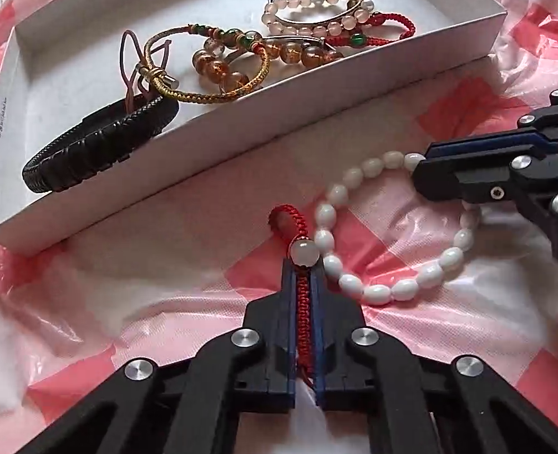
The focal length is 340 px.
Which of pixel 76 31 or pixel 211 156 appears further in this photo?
pixel 76 31

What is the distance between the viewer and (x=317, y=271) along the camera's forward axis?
0.114 metres

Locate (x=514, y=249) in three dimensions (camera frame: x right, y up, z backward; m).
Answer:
(0.088, -0.011, -0.106)

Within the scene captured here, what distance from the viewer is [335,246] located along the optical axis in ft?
0.414

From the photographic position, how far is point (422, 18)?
0.171 metres

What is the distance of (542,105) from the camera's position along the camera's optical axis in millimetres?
134

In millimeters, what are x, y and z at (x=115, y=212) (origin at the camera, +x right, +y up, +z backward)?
(-74, 5, -142)

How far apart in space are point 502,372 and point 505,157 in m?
0.072

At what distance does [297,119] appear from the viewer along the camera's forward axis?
141 millimetres

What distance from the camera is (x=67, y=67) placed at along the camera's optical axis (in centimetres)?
18.6

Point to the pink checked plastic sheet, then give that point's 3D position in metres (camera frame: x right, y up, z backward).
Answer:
(547,322), at (0.091, -0.037, -0.088)

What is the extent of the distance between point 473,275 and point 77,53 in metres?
0.269

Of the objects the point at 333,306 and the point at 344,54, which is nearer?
the point at 333,306

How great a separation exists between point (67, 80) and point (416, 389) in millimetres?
246

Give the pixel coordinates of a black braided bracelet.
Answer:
(97, 150)

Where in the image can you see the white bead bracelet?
[395, 235]

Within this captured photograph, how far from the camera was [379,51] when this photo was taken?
12.3 centimetres

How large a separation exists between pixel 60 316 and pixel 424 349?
0.146 m

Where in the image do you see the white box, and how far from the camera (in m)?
(232,132), 0.132 m

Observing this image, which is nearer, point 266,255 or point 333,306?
point 333,306

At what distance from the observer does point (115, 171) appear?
12.1cm

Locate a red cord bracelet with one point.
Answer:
[305,309]
